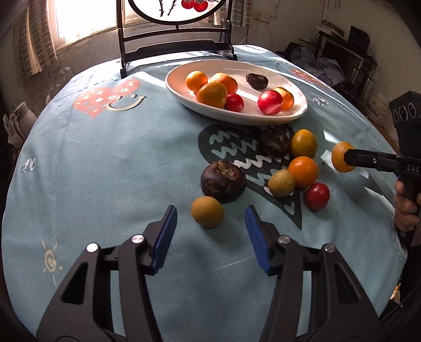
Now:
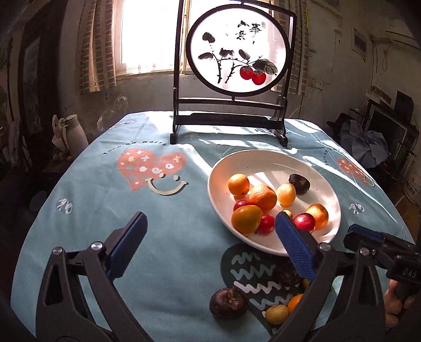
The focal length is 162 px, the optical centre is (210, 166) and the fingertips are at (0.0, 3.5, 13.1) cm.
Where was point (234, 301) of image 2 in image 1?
[228, 172]
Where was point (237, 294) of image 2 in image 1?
[228, 165]
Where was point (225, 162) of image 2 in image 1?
[179, 70]
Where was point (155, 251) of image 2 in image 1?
[125, 155]
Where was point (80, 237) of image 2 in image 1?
[48, 182]
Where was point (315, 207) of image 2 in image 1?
[278, 88]
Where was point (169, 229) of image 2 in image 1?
[135, 132]
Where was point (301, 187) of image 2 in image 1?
[261, 81]
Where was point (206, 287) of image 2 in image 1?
[190, 172]
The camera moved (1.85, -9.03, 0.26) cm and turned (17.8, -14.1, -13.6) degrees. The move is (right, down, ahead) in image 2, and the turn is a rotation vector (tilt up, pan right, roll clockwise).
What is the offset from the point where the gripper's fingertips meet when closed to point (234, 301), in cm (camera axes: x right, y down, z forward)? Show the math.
Same point in image 1: (228, 172)
Lens distortion: too large to triangulate
Estimated depth ≈ 13.0 cm
Right of the camera ≈ 2.6 cm
Down from the camera ≈ 14.7 cm
Offset = (right, down, depth) - fingertips = (2.6, 14.7, 13.0) - (0.0, 3.5, 13.1) = (2.6, 11.2, -0.1) cm
If I closed now, would that point be between the fingertips? no
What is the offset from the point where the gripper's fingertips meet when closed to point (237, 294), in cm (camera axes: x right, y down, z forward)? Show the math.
Same point in image 1: (228, 165)
Lens distortion: too large to triangulate
Estimated depth ≈ 13.8 cm
Right of the camera ≈ 3.0 cm
Down from the camera ≈ 14.4 cm
Offset = (right, down, depth) - fingertips = (3.0, 14.4, 13.8) - (0.0, 3.5, 13.1) = (3.0, 10.9, 0.7) cm
If I closed now, would that point be between the fingertips? no
